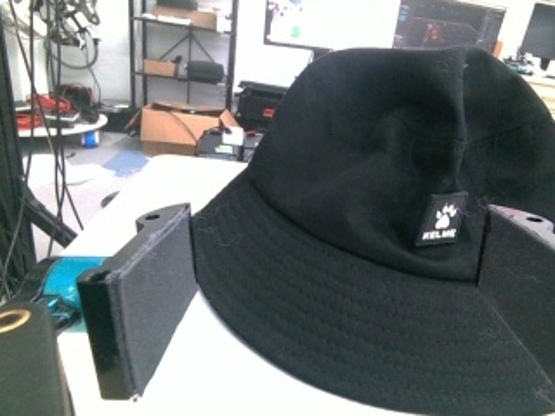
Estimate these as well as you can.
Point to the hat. (392, 200)
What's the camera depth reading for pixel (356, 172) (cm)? Around 22.1 centimeters
